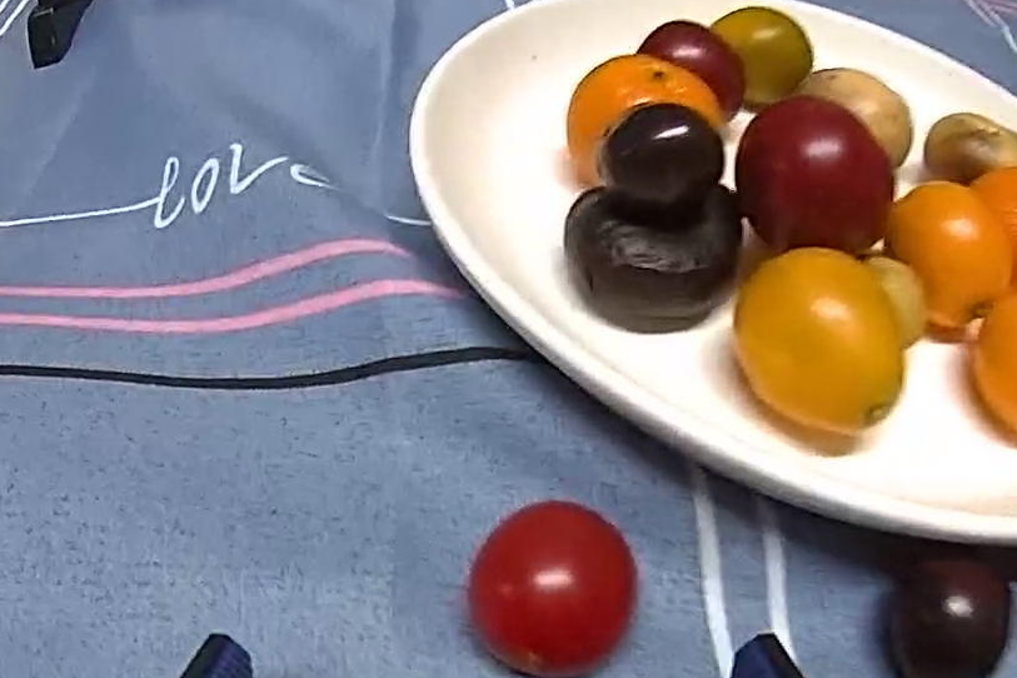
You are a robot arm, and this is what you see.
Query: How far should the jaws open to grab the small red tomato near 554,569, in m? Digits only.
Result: 0.028
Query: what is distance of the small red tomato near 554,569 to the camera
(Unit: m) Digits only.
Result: 0.126
